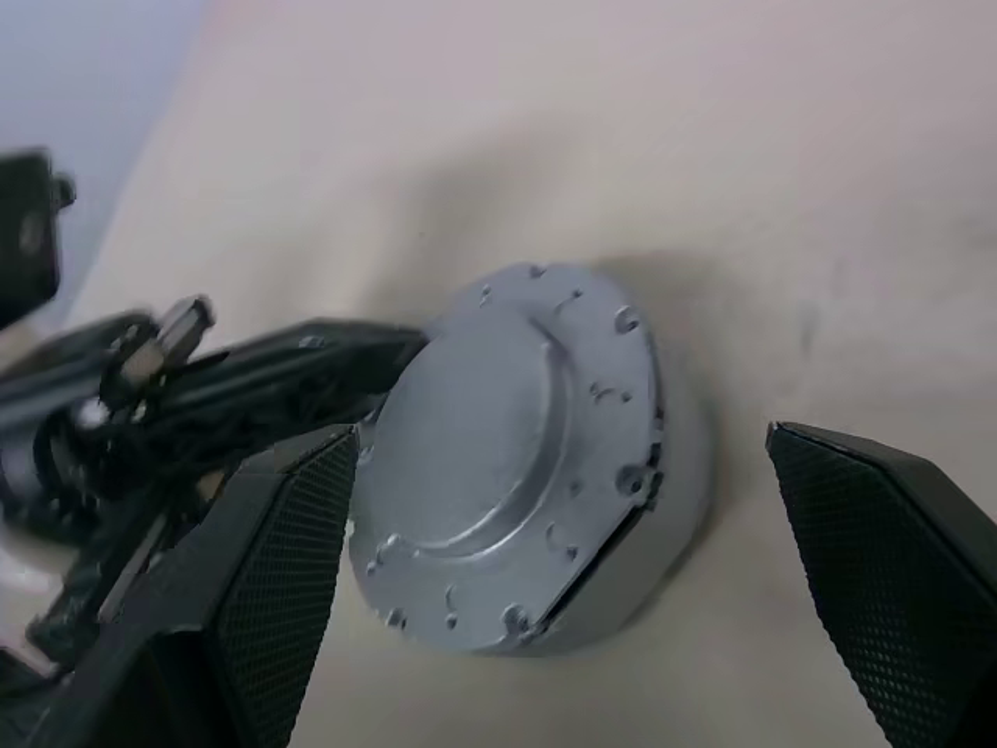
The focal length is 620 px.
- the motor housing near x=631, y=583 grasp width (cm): 7.6
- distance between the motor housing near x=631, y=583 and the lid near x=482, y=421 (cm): 4.5
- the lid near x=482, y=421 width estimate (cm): 7.5
